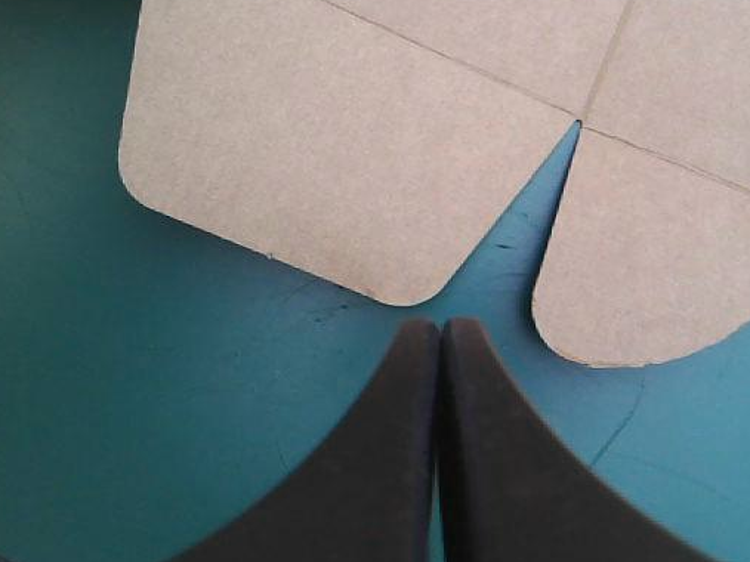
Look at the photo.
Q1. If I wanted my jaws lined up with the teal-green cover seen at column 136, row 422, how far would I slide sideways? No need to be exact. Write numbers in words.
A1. left by eleven centimetres

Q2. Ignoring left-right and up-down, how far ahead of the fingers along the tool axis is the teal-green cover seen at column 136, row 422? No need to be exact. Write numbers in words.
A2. thirteen centimetres

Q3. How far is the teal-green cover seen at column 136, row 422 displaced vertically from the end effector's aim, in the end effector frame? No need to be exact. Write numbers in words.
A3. down by eleven centimetres

